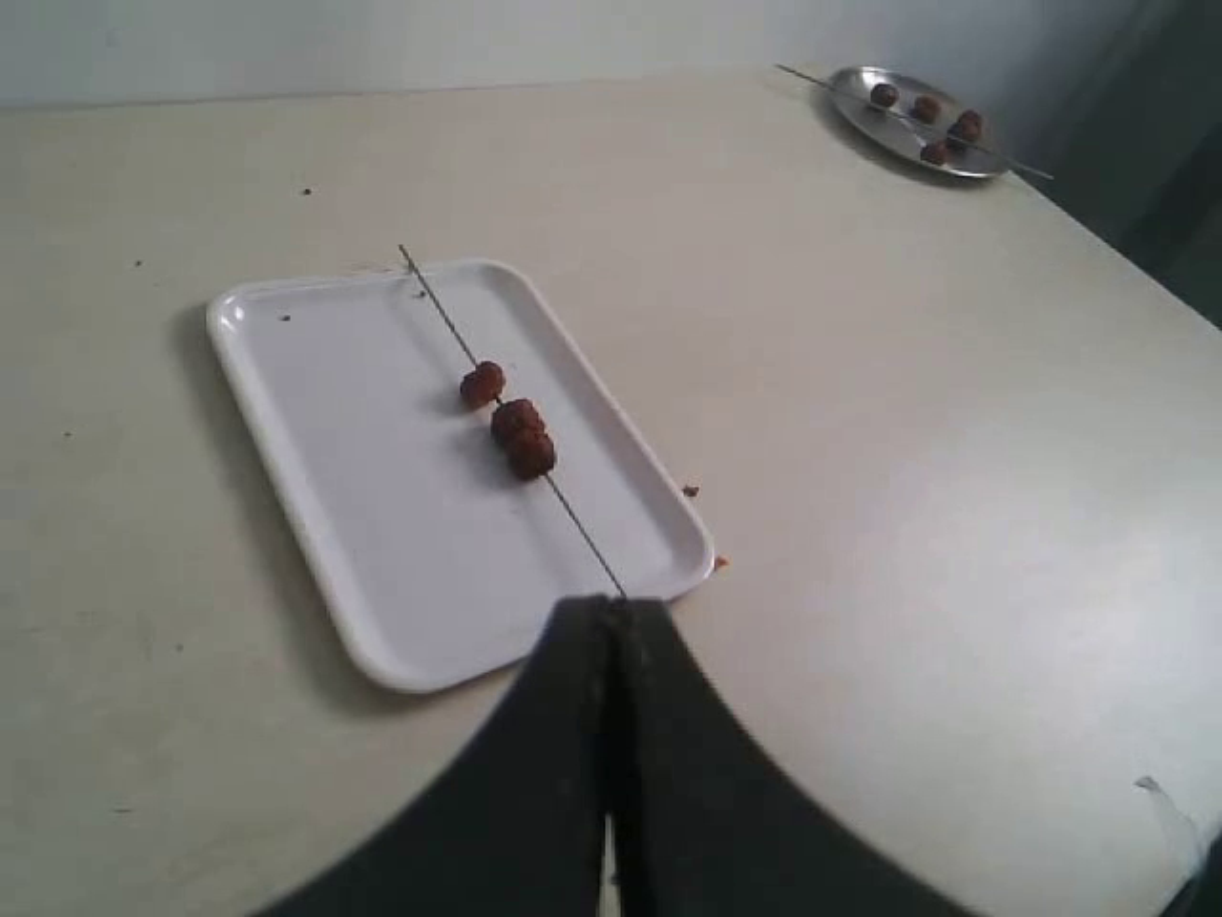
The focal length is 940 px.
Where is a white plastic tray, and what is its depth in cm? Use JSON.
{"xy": [443, 562], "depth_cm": 44.3}
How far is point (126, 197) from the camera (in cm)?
55.6
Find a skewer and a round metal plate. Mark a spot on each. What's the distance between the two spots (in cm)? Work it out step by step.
Skewer: pixel (405, 253), depth ≈ 58.1 cm
Round metal plate: pixel (898, 134), depth ≈ 93.2 cm
Offset across the image ≈ 44.7 cm
Depth offset = 93.2 - 58.1 = 35.1 cm
Total distance = √(offset across the image² + depth offset²) = √(44.7² + 35.1²) = 56.8 cm
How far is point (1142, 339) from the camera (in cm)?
79.0
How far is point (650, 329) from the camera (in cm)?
61.2
